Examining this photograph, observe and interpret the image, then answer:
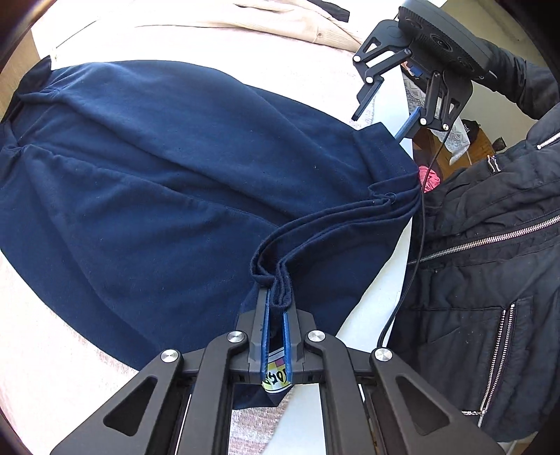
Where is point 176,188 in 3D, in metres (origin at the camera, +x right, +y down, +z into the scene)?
(-0.083, -0.038, 0.159)

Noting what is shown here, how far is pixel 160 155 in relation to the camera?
0.159m

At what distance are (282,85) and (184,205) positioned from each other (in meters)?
0.205

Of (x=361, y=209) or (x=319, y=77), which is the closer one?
(x=361, y=209)

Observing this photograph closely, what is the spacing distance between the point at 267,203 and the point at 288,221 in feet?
0.073

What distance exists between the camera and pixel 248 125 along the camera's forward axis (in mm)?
186

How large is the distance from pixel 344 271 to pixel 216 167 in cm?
13.3

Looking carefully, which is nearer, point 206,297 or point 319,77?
point 206,297

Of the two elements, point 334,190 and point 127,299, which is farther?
point 334,190

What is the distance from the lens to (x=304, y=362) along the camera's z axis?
68mm

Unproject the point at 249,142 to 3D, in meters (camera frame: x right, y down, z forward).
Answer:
(-0.025, -0.083, 0.180)

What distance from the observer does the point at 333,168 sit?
18.9 cm

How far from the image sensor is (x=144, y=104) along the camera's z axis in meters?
0.173

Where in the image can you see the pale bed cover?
(287, 46)

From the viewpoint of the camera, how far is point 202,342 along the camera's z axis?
0.440 ft

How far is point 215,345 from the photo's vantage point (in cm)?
6.9

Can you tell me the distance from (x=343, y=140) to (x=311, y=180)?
74mm

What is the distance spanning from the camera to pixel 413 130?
0.212 meters
